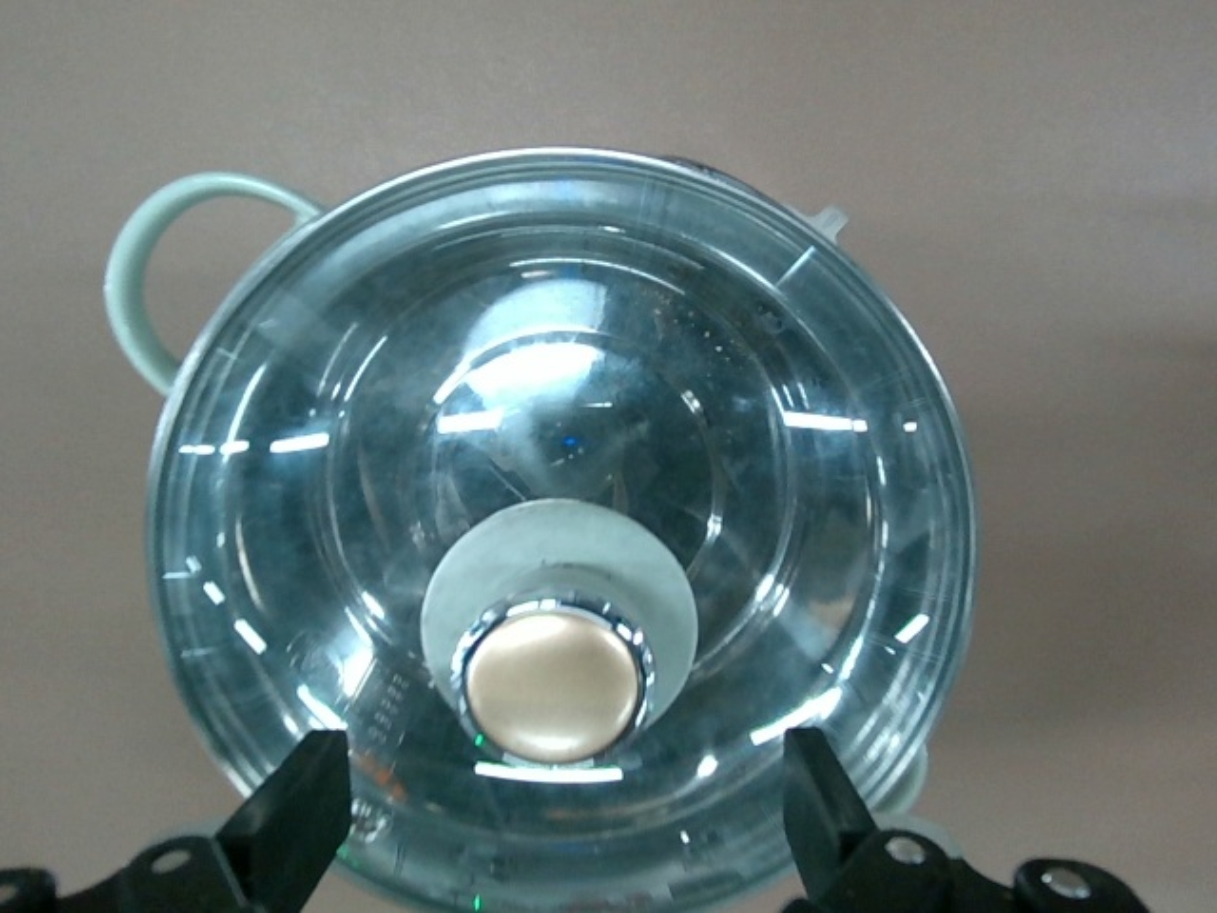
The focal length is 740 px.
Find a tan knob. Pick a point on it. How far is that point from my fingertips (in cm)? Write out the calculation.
Where the fingertips would meet: at (568, 743), depth ≈ 16.4 cm
Tan knob: at (554, 683), depth ≈ 16.4 cm
Ahead = object depth − fingertip depth = 16.4 − 16.4 = 0.0 cm
Right of the fingertips ≈ -0.3 cm
Down from the fingertips ≈ -1.4 cm
Distance = √(ahead² + right² + down²) = √(0.0² + (-0.3)² + (-1.4)²) = 1.4 cm
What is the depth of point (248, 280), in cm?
19.9
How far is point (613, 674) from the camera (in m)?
0.164
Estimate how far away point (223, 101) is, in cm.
30.6
